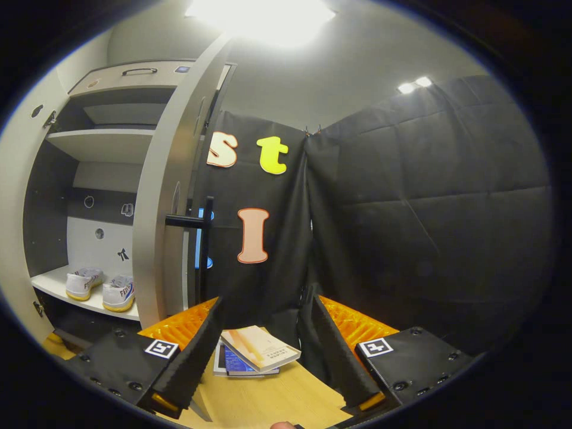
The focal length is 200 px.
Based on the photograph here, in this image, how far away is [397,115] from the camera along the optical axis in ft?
1.914

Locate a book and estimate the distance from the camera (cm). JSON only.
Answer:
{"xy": [260, 348], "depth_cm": 50.7}

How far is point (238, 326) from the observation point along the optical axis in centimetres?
84.4

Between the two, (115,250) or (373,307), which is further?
(373,307)

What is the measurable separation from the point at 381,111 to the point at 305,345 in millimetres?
1355

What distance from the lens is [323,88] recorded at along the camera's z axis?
1125 mm

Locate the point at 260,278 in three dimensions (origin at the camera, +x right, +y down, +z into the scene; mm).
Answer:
(-127, 378, 930)

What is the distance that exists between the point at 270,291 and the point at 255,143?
929 mm

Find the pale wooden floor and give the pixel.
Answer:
[266,399]

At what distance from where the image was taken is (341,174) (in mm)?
830

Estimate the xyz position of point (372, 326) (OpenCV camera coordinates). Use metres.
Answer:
(0.054, 0.075, 0.086)

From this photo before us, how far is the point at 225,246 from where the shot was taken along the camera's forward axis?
0.867 m

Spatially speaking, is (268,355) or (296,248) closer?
(268,355)

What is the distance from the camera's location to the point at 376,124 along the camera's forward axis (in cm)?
67.7

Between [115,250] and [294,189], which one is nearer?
[115,250]

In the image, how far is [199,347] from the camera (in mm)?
68

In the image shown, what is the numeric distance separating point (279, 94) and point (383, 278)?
1.345 meters

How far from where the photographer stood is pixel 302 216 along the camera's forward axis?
101.9 centimetres

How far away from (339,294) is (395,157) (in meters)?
0.690
